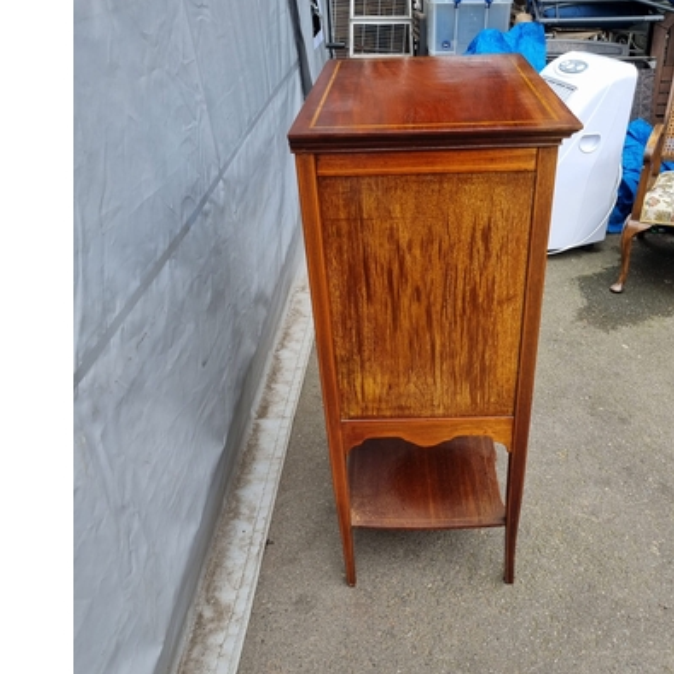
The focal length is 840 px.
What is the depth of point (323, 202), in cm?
161.0
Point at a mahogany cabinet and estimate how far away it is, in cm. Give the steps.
Pixel: (427, 280)
Endpoints: (422, 526), (432, 60)
Apparent size = √((432 - 422)² + (526 - 60)²) = 466 px
True size ≈ 94.0 cm
Distance from the camera = focal length · true size / apparent size = 840 · 94.0 / 466 = 169.4 cm
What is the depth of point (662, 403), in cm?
250.1
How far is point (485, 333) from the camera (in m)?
1.719
